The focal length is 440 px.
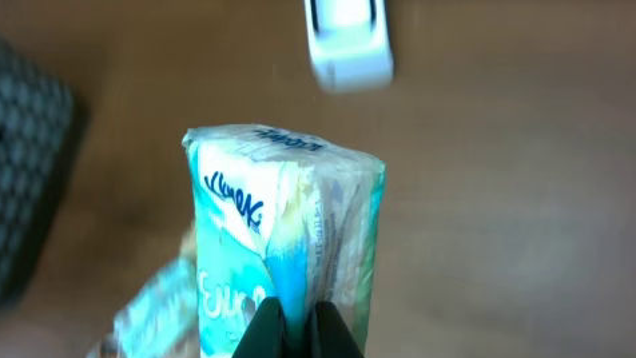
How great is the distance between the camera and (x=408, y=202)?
0.470 meters

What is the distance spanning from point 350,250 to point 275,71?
51.2cm

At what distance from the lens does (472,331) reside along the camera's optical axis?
41.3 centimetres

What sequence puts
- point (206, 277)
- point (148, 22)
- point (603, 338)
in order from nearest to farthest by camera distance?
point (206, 277) < point (603, 338) < point (148, 22)

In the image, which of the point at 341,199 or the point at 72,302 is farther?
the point at 72,302

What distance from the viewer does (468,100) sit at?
0.482 m

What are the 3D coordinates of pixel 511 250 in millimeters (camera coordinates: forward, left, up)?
(423, -186, -69)

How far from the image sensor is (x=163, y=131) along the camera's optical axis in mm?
615

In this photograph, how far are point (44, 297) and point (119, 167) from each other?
0.670 ft

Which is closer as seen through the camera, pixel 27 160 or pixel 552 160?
pixel 552 160

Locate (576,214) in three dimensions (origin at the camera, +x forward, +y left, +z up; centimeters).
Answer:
(41.3, -24.5, -3.3)

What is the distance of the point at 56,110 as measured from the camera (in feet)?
1.953

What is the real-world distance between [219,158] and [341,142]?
0.415 meters

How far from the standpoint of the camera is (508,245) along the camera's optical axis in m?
0.425

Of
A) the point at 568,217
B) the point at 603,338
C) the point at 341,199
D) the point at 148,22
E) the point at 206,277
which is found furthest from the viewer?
the point at 148,22

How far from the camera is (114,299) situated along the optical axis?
55.7cm

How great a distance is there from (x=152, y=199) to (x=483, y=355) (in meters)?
0.438

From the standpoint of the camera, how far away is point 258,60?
0.599 metres

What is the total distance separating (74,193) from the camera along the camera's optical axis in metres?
0.637

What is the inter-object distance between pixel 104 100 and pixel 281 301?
68.9 cm

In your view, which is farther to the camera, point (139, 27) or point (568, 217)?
point (139, 27)

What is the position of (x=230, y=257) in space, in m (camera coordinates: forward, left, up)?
(0.110, 0.022, -0.020)

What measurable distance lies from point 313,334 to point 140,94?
655 millimetres
